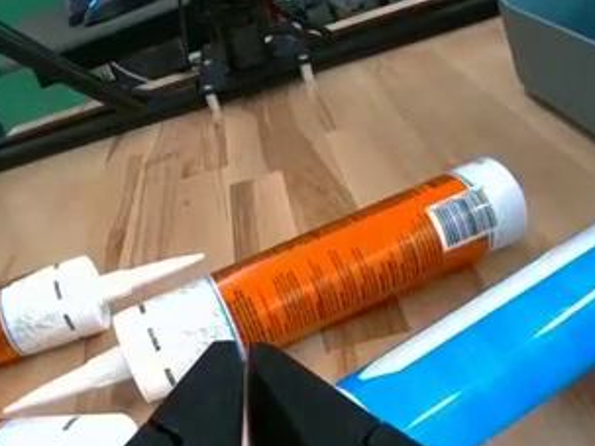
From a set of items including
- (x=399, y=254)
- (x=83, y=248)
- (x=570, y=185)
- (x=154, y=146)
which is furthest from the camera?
(x=154, y=146)

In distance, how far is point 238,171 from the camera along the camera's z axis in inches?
22.43

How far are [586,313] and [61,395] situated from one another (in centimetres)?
26.5

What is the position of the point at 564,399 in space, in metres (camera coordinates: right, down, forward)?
(0.110, 0.075, 0.286)

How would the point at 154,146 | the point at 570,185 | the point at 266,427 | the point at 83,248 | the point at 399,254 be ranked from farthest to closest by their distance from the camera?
1. the point at 154,146
2. the point at 83,248
3. the point at 570,185
4. the point at 399,254
5. the point at 266,427

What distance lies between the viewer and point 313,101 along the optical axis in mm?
675

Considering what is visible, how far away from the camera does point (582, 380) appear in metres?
0.29

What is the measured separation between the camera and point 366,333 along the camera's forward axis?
0.34 m

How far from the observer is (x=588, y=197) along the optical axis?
16.03 inches

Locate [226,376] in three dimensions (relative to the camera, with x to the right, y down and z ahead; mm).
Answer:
(-10, 21, 88)

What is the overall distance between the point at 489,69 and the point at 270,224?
0.905 ft

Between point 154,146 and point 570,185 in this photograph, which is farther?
point 154,146

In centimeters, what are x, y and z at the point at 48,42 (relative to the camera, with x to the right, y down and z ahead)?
(-46.2, -33.6, 114.0)

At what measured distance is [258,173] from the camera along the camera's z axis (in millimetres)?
554

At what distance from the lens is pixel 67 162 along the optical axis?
2.376 ft

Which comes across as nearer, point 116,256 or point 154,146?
point 116,256

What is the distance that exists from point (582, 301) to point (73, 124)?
0.69 metres

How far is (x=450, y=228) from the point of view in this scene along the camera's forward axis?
34.0 cm

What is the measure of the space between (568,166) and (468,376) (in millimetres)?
245

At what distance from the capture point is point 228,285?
1.068 feet

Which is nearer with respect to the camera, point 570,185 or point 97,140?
point 570,185

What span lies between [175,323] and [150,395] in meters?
0.04

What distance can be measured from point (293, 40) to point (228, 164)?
0.757 feet
